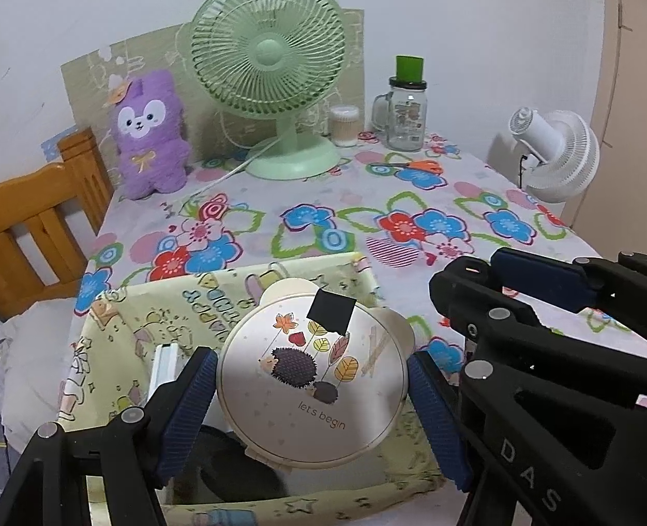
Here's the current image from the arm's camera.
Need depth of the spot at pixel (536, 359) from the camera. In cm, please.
The spot at pixel (536, 359) sits about 6.4cm away.
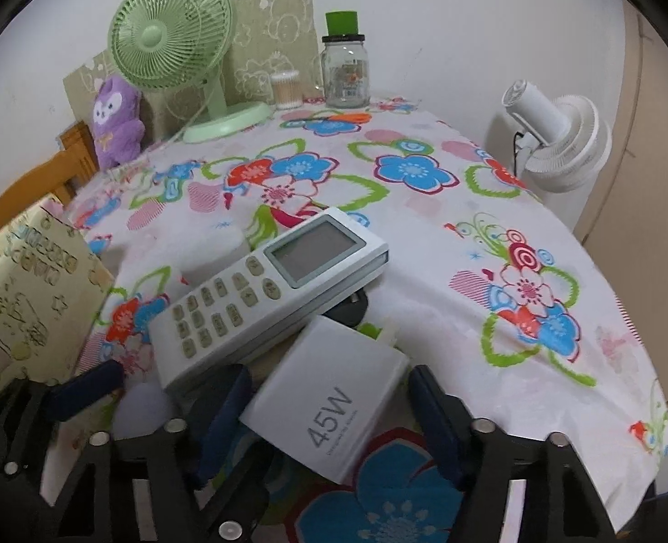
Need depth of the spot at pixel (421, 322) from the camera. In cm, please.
The spot at pixel (421, 322) sits about 14.1cm away.
